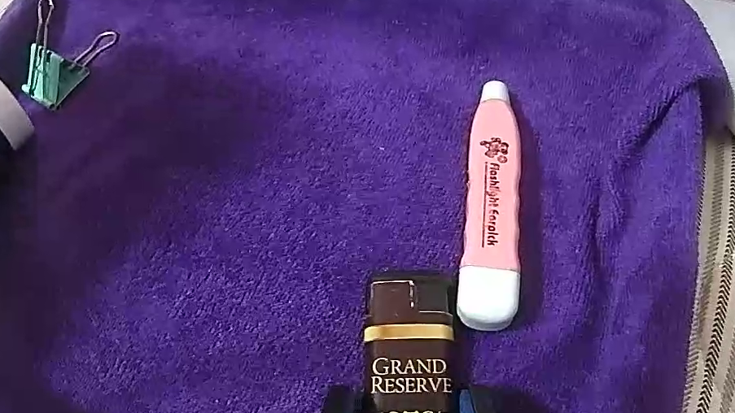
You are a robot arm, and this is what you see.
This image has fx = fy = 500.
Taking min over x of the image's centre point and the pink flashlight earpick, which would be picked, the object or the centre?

the centre

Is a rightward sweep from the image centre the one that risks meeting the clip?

no

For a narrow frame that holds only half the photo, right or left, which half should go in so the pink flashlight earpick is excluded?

left

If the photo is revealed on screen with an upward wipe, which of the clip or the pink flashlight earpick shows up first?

the pink flashlight earpick

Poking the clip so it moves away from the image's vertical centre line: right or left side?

right

